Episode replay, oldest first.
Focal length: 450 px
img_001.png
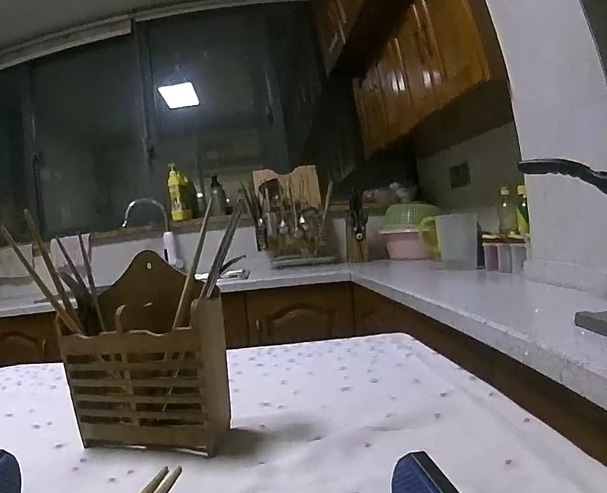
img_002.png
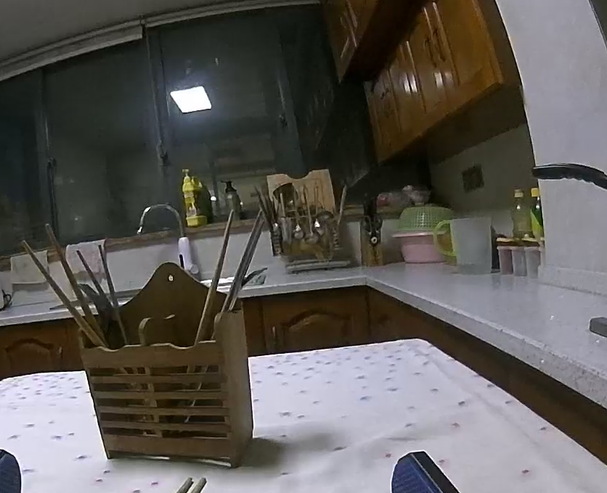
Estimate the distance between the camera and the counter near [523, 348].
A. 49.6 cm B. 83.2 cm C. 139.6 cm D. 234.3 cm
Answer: A. 49.6 cm
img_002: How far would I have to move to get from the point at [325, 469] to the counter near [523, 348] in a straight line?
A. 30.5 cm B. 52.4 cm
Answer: A. 30.5 cm
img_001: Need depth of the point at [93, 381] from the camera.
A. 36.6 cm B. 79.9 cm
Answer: A. 36.6 cm
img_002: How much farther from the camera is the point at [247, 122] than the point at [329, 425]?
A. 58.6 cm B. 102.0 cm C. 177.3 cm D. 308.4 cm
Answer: C. 177.3 cm
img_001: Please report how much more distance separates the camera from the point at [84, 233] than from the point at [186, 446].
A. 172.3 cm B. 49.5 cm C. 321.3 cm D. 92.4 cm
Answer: A. 172.3 cm
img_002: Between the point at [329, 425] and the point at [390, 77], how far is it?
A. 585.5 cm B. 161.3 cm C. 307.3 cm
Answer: B. 161.3 cm
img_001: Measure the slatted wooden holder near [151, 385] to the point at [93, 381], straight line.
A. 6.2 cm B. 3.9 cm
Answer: A. 6.2 cm
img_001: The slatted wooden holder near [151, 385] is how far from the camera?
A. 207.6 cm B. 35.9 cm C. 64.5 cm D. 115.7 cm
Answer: B. 35.9 cm
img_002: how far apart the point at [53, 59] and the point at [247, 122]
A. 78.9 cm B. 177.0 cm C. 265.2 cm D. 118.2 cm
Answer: D. 118.2 cm
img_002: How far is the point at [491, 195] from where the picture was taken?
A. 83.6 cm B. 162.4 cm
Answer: B. 162.4 cm
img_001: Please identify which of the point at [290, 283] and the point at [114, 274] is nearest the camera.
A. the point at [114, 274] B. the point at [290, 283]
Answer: B. the point at [290, 283]
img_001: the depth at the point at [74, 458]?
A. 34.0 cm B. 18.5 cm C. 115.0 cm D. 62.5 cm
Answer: A. 34.0 cm
